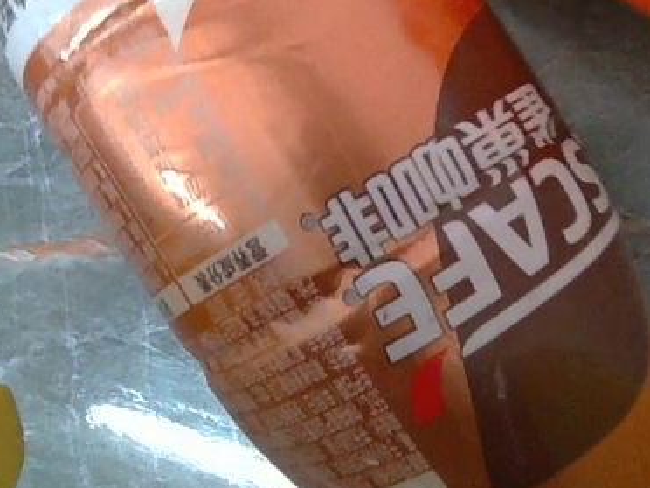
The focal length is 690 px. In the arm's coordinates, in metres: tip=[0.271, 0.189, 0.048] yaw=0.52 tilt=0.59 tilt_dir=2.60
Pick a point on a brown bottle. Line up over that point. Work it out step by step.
Brown bottle: pixel (352, 217)
Where the gripper would land: (360, 415)
Error right in the picture ≈ 0.006 m
Error up in the picture ≈ 0.027 m
Picture right, in the arm's axes = (cos(yaw), sin(yaw)) = (cos(0.52), sin(0.52)) = (0.868, 0.497)
Picture up, in the arm's axes = (-sin(yaw), cos(yaw)) = (-0.497, 0.868)
Move = error right × picture right + error up × picture up = 0.006 × (0.868, 0.497) + 0.027 × (-0.497, 0.868) = (-0.008, 0.026) m
Goal = tip + move = (0.271, 0.189) + (-0.008, 0.026) = (0.263, 0.215) m
Length of the move = √((-0.008)² + 0.026²) = 0.027 m
Already lined up (within 0.02 m)? 0.027 ≥ 0.02, so no
